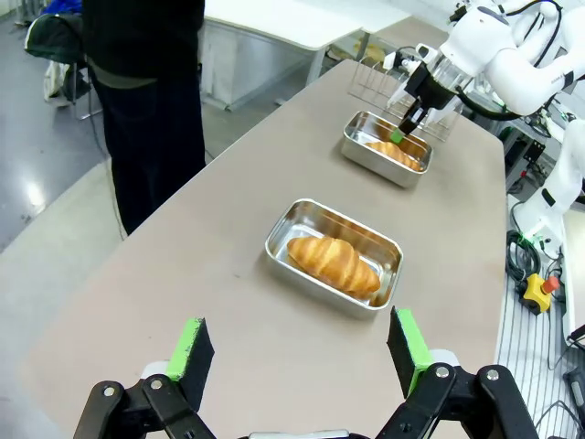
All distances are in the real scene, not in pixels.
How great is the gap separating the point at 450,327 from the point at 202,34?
90.75 inches

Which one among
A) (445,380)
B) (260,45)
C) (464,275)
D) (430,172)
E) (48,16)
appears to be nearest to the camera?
(445,380)

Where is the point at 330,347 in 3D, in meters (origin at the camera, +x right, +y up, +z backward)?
(0.051, -0.162, -0.418)

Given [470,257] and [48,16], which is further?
[48,16]

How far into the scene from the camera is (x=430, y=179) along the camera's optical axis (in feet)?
2.268

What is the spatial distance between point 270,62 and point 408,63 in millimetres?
2096

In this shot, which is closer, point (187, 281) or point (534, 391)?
point (187, 281)

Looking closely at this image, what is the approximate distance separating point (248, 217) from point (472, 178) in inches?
22.45

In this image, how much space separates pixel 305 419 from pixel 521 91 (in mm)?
604

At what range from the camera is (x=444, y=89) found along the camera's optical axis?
531 mm

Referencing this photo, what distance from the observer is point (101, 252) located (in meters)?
1.355

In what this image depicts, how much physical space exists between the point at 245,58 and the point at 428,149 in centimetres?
185.0

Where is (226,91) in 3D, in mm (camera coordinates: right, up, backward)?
(-472, 950, -2226)

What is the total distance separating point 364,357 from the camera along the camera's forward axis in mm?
417

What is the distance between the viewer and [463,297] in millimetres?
510

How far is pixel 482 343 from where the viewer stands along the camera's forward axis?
46.1 cm

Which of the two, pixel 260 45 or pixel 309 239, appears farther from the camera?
pixel 260 45

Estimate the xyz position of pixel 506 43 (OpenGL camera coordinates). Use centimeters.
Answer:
(37.4, 31.5, -43.0)

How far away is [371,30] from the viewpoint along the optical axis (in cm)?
164.1

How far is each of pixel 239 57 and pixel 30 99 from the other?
5.905 feet

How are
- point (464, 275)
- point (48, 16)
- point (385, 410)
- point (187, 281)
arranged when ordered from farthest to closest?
1. point (48, 16)
2. point (464, 275)
3. point (187, 281)
4. point (385, 410)

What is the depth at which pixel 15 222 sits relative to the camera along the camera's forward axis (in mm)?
1345

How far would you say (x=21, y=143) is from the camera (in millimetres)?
1689
